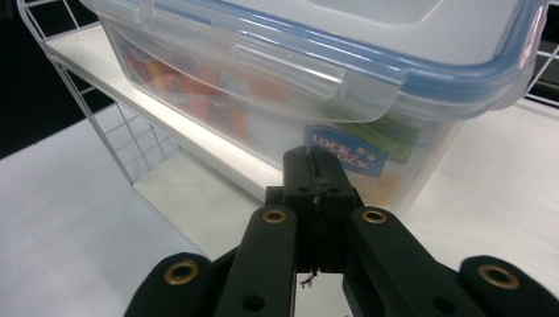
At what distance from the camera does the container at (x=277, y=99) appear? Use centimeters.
It's 10.9 cm away.

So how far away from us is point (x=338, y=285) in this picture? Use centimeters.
Its depth is about 27.5 cm.

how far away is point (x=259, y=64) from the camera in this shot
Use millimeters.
It's about 95 mm away.

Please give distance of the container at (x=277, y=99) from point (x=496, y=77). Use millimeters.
About 67 mm apart.

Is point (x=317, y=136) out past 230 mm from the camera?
no

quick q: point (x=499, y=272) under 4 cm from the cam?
no

